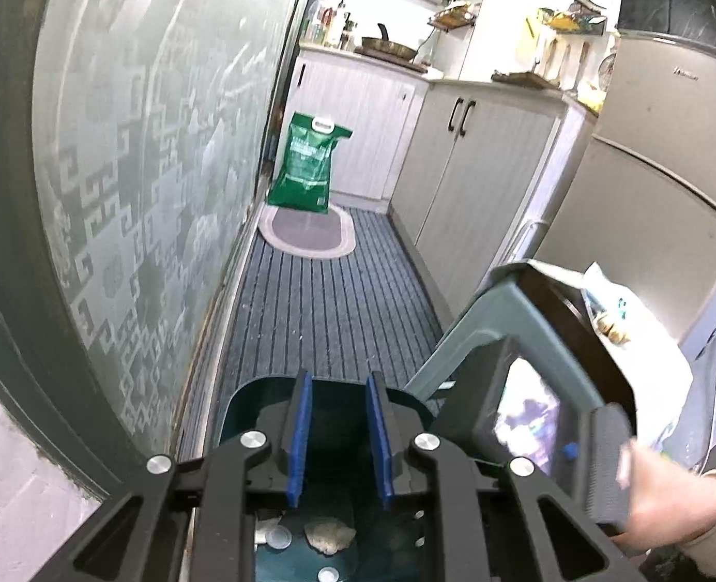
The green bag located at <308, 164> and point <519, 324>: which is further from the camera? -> the green bag located at <308, 164>
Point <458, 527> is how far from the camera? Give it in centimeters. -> approximately 5.1 centimeters
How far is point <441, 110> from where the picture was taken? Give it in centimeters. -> approximately 107.2 centimeters
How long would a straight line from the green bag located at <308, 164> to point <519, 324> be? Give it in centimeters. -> approximately 118.0 centimeters
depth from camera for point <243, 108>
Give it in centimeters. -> approximately 47.8 centimeters
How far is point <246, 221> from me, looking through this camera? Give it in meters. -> approximately 0.871 meters
